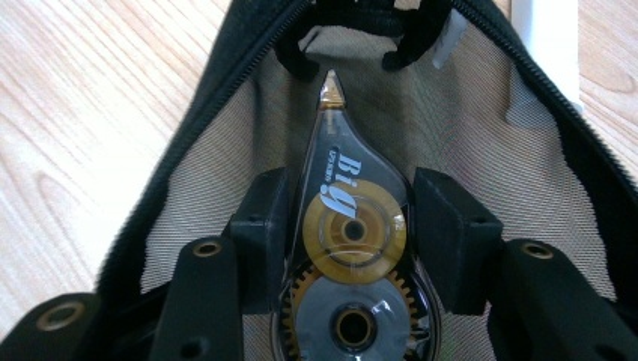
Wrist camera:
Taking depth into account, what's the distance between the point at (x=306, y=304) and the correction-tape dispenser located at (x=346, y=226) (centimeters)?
2.3 centimeters or so.
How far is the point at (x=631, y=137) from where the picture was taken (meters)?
It's about 0.151 meters away.
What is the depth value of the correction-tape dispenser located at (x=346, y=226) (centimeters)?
About 9.0 centimeters from the camera.
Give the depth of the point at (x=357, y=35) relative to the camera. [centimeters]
15.7 centimeters.
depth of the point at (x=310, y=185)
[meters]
It's roughly 0.093 meters from the lens.
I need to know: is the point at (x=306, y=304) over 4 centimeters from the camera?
Yes
